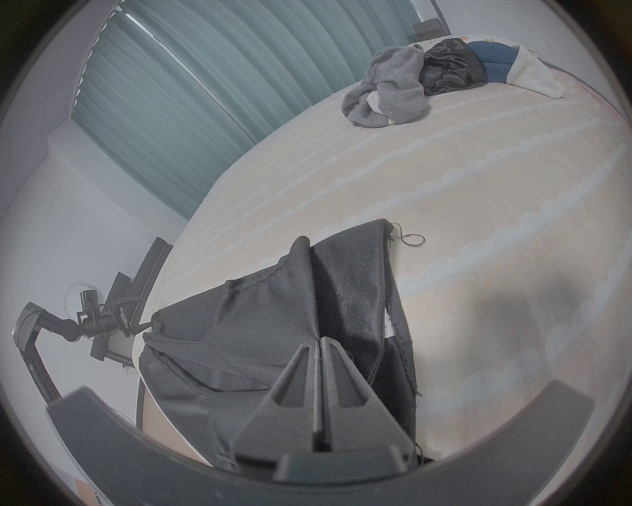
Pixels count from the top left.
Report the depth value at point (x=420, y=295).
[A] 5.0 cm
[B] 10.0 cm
[B]
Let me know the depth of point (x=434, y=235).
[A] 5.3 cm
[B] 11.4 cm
[B]
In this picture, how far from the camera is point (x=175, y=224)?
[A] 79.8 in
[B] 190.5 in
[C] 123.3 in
[A]
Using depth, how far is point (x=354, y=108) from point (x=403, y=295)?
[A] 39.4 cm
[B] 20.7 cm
[A]
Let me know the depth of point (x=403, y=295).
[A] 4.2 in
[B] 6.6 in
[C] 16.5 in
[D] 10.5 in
[A]
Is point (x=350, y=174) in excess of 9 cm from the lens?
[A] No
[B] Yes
[B]
